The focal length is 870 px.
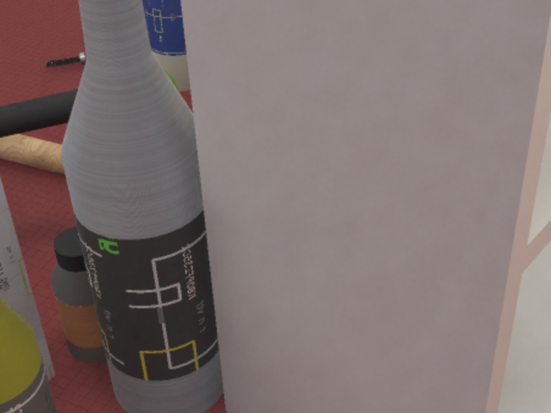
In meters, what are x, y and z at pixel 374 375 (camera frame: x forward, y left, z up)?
(0.427, -0.048, -0.083)

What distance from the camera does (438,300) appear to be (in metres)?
0.37

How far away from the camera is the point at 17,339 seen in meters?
0.44

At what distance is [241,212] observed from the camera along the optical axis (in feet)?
1.42

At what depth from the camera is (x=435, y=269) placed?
14.22 inches

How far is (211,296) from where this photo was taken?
51.0cm

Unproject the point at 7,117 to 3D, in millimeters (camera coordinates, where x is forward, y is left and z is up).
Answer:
(597, 184, 61)

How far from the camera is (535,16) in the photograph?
0.895 ft

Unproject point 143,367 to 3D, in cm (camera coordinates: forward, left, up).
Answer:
(51.6, 7.8, -9.5)

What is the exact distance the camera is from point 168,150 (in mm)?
436

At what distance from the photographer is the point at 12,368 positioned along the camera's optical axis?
43.8 centimetres

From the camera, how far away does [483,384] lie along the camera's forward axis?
378mm
